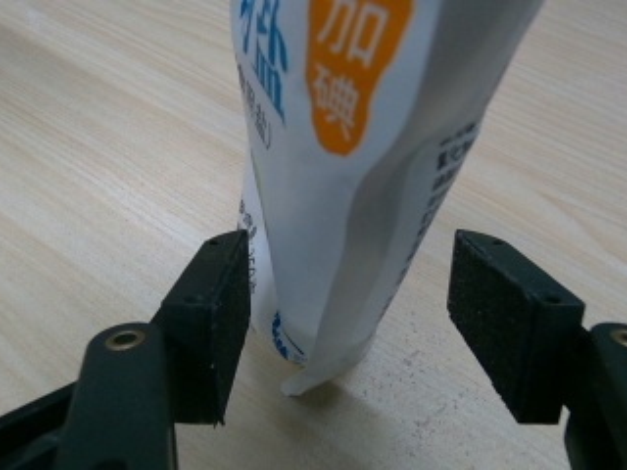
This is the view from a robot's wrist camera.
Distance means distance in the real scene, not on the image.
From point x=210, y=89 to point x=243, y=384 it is 151 millimetres.
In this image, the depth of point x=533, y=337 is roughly 70 millimetres.
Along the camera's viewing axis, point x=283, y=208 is 72 millimetres out.
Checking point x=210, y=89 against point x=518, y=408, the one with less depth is point x=518, y=408.
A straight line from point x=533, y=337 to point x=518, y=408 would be 14 millimetres long.
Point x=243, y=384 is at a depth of 127 millimetres.
